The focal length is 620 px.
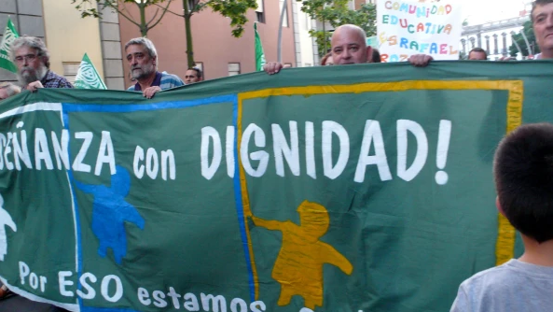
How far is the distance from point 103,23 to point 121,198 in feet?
39.6

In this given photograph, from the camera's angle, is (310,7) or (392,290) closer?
(392,290)

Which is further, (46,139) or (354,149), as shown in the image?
(46,139)

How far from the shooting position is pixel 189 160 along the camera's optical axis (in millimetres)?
3715

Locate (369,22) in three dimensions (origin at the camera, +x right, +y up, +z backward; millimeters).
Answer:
(6129, 8748, -41218)

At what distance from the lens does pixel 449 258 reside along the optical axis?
2779mm

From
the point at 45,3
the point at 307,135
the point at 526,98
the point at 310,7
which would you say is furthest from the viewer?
the point at 310,7

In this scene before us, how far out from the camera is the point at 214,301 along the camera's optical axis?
12.0ft

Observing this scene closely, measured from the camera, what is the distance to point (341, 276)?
3141mm

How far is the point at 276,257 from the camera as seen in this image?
11.1ft

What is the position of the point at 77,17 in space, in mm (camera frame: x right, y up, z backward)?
(-4662, 3251, -14462)

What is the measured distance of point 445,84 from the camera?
2823 millimetres

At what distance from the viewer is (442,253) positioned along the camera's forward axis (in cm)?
280

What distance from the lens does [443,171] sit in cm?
280

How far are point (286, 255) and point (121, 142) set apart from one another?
142cm

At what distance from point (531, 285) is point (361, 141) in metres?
1.69

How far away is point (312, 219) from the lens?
10.6ft

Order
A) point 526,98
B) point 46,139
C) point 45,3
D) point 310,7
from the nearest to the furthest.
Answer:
point 526,98
point 46,139
point 45,3
point 310,7

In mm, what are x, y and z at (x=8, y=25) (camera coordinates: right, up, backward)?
(-3839, 1867, -8805)

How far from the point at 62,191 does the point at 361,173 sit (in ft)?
7.71

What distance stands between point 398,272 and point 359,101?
2.76 ft

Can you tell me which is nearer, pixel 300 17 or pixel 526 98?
pixel 526 98

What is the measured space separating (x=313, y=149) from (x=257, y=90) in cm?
50
